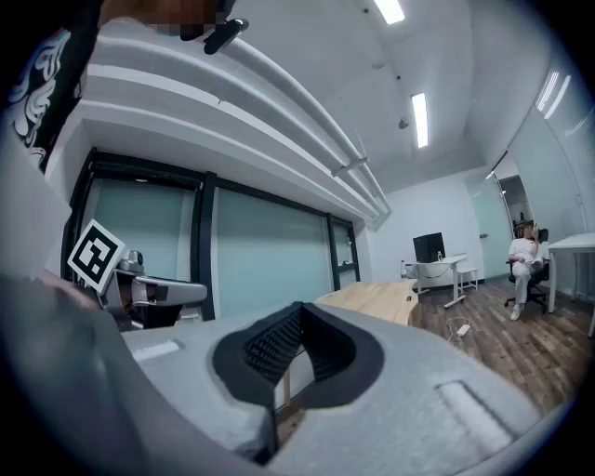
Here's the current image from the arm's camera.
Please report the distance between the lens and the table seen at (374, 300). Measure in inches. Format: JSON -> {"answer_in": 36.7}
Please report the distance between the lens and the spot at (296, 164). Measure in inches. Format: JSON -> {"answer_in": 50.0}
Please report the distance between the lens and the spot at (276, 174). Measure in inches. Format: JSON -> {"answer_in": 43.4}
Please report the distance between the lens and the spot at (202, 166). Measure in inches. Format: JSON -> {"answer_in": 33.1}
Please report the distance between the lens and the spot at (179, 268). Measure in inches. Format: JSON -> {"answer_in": 30.0}
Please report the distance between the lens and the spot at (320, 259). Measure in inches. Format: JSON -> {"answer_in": 77.3}
